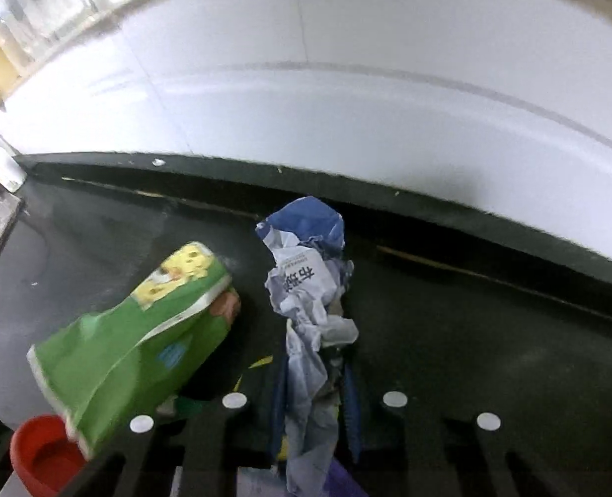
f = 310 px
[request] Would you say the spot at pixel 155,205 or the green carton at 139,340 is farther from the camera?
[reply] the spot at pixel 155,205
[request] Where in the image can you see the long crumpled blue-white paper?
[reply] 313,316
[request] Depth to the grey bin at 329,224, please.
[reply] I can't spot any grey bin.
